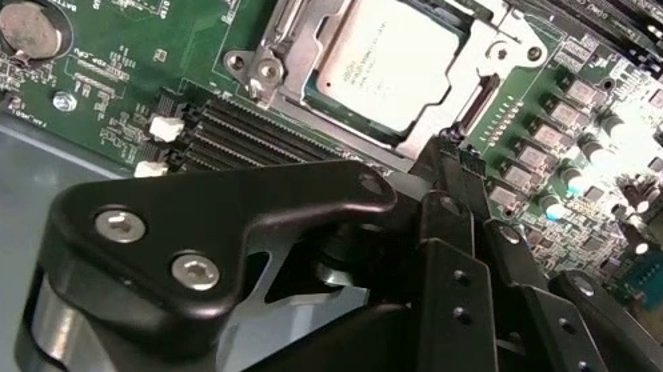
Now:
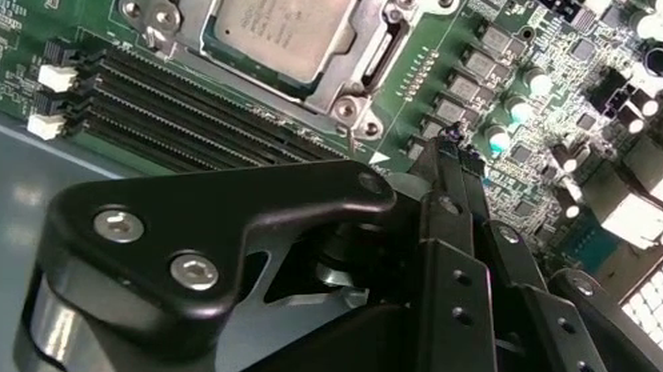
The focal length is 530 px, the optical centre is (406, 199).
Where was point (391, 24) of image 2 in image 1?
[483, 77]
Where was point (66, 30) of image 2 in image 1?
[170, 80]
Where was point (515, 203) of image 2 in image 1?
[584, 239]
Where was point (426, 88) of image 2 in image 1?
[508, 134]
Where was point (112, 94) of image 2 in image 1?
[212, 140]
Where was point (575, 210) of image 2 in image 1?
[644, 247]
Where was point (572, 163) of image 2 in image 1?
[645, 203]
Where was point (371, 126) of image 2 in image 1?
hidden
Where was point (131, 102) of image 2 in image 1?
[227, 146]
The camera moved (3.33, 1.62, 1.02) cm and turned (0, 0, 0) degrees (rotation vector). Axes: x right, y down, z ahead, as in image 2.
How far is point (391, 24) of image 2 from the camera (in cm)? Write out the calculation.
In image 1: (483, 77)
Lens distortion: small
Without the rotation = (483, 77) rotated by (0, 0, 0) degrees = (483, 77)
Shift in x = 483 - 391 = 92 px
Pixels from centre = 483 - 406 = 77 px
Depth = (focal length * move right - pixels from centre * move ahead) / shift = (530 * 3.33 - 77 * 1.02) / 92 = (1764.9 - 78.54) / 92 = 1686.36 / 92 = 18.3 cm
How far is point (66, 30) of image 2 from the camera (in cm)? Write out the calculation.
In image 1: (170, 80)
Lens distortion: small
Without the rotation = (170, 80) rotated by (0, 0, 0) degrees = (170, 80)
Shift in x = 170 - 66 = 104 px
Pixels from centre = 170 - 406 = -236 px
Depth = (focal length * move right - pixels from centre * move ahead) / shift = (530 * 3.33 - (-236) * 1.02) / 104 = (1764.9 - (-240.72)) / 104 = 2005.62 / 104 = 19.3 cm
